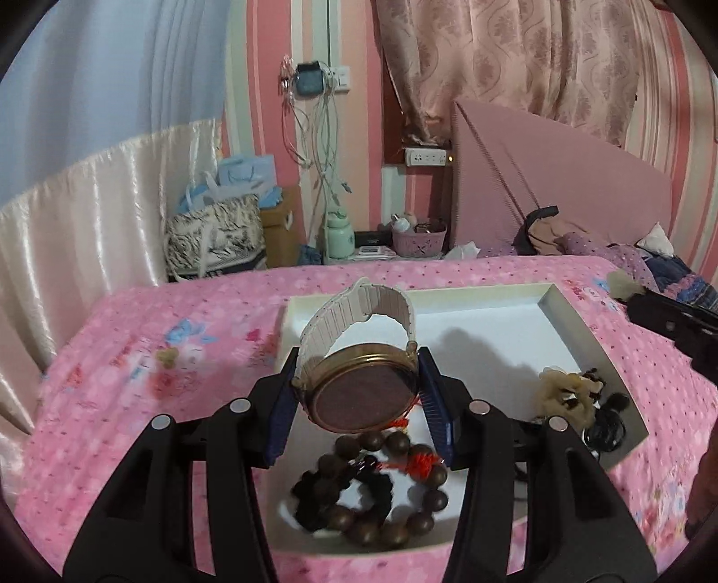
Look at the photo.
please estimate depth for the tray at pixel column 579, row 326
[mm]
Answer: Estimated at 247 mm.
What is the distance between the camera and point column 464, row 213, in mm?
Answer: Somewhere near 890 mm.
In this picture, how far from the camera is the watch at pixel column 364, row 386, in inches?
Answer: About 3.7 in from the camera.
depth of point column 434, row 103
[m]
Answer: 0.819 m.
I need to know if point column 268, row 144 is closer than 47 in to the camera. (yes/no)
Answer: yes
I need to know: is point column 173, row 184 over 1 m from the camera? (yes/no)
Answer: no
